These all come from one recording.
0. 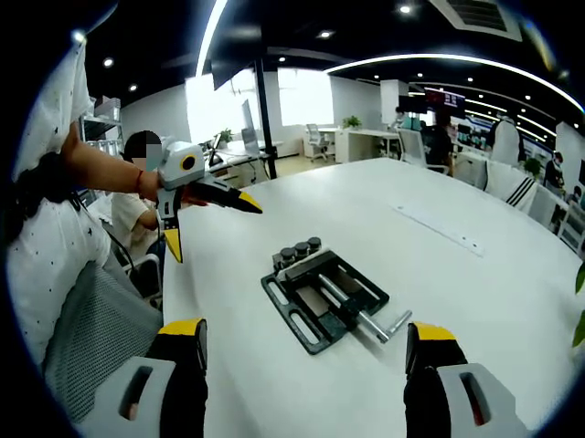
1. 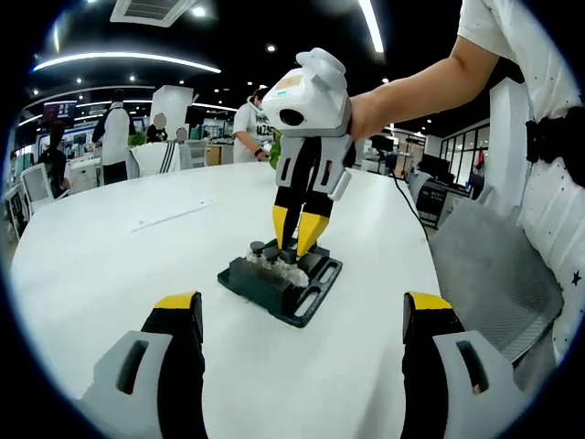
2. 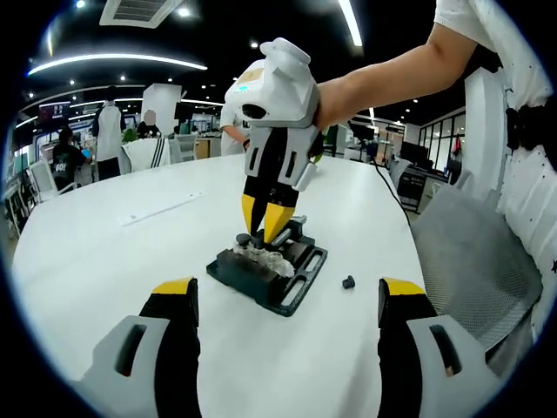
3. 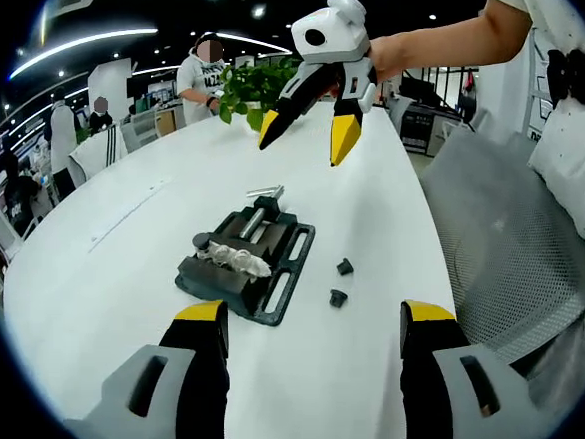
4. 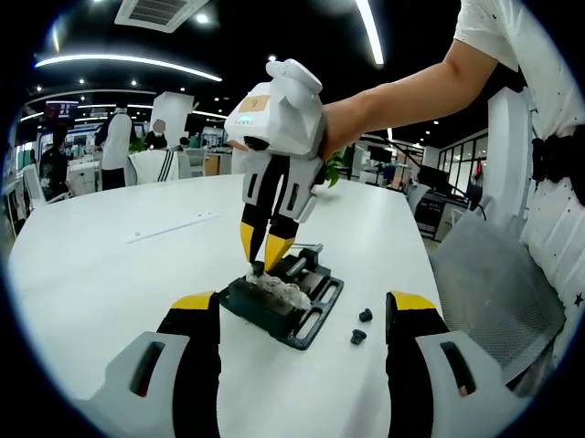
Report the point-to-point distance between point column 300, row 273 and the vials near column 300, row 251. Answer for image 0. Approximately 1.4 inches.
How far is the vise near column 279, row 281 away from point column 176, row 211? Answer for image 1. Approximately 16.5 inches.
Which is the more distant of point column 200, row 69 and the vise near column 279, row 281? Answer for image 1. Point column 200, row 69.
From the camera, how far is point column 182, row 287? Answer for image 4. Approximately 9.4 inches.
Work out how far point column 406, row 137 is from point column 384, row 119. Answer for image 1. Approximately 247.7 inches.
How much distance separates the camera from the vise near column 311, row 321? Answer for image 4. Approximately 8.8 inches.
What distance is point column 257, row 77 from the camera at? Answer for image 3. Approximately 24.2 inches.
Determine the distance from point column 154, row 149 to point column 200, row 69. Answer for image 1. Approximately 160.4 inches.
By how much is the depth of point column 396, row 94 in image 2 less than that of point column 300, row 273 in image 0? 3.6 inches.
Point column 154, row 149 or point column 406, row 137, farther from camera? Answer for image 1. Point column 406, row 137.
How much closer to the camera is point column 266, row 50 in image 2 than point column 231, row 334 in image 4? 2.6 inches.
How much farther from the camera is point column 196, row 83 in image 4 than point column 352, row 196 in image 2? 112.1 inches.
